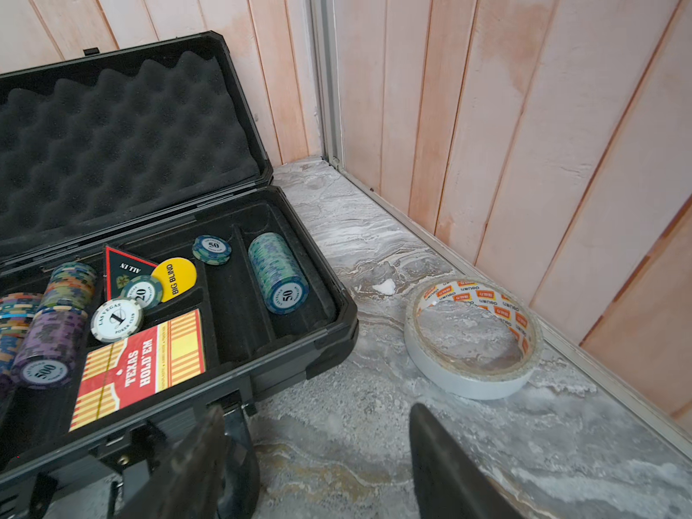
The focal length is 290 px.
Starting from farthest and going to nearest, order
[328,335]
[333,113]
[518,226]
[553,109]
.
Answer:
[333,113] → [518,226] → [553,109] → [328,335]

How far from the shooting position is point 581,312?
263 millimetres

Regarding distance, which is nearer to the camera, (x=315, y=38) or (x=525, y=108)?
(x=525, y=108)

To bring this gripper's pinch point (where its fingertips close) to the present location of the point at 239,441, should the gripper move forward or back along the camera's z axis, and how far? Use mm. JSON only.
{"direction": "forward", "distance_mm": 80}

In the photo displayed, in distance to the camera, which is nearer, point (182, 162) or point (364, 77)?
point (182, 162)

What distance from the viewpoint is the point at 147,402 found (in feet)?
0.578

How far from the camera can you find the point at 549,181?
10.54 inches

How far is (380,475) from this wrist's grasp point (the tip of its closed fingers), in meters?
0.122

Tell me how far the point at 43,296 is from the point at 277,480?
285 mm

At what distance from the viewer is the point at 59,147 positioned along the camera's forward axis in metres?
0.323

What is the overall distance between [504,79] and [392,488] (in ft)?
1.034

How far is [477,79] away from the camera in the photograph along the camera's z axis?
0.960ft

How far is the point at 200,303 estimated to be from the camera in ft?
0.848

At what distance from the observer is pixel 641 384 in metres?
0.232

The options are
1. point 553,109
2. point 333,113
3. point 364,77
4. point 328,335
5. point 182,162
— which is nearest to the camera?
point 328,335

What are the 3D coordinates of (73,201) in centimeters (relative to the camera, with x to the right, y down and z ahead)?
(-32.5, -6.5, 31.5)

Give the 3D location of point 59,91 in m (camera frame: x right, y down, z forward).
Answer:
(-0.358, -0.197, 0.326)

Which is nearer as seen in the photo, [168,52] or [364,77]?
[168,52]

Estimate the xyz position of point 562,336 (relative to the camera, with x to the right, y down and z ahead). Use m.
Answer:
(0.192, 0.064, 0.281)

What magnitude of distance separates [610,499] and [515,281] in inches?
6.85

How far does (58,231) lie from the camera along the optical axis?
299mm

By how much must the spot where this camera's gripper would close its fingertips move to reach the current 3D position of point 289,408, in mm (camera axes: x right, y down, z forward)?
(-34, 53, 118)

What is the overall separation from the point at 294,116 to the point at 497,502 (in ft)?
1.771

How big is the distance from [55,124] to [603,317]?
0.603 metres

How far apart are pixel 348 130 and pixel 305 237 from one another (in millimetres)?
299

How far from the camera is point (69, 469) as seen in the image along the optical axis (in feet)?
0.524

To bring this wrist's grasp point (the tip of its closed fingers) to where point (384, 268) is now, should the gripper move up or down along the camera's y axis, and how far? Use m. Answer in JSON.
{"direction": "up", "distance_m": 0.041}
